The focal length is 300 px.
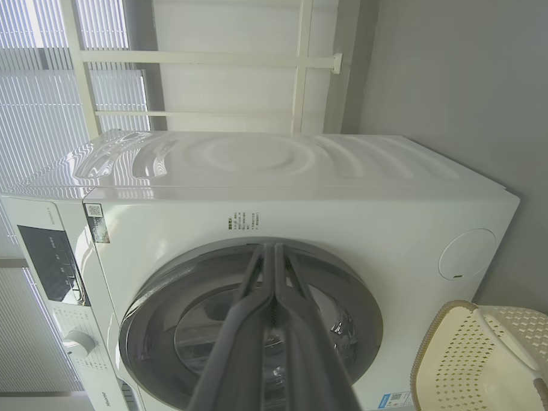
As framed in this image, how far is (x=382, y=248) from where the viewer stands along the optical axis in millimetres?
483

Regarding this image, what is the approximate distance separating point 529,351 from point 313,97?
1001 millimetres

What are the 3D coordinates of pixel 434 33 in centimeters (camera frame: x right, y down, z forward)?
(39.6, -42.4, 72.6)

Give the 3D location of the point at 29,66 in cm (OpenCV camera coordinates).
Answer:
(-91.1, -51.8, 104.0)

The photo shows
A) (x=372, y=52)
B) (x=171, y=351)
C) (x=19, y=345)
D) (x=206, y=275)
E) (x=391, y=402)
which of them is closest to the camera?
(x=206, y=275)

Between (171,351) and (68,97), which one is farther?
(68,97)

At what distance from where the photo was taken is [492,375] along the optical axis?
533mm

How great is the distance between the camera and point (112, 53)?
95.9 cm

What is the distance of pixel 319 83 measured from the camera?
3.710ft

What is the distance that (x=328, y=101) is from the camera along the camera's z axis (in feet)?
3.832

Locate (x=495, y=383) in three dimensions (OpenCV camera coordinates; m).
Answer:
(0.404, 0.324, 0.531)

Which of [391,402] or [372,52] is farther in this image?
[372,52]

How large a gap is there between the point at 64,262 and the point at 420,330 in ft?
2.126

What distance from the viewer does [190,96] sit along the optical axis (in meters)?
1.104

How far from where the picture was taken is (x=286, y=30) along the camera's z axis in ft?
3.443

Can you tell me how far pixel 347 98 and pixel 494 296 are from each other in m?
0.779

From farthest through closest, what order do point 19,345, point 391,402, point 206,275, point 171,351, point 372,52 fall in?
point 19,345 > point 372,52 > point 391,402 > point 171,351 > point 206,275

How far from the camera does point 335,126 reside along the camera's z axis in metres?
1.156

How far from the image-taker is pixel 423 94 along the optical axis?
77.1cm

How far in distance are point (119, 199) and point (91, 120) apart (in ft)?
2.750

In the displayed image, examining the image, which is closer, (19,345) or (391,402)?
(391,402)

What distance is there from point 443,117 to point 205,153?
55.3cm

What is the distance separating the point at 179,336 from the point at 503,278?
0.592 meters
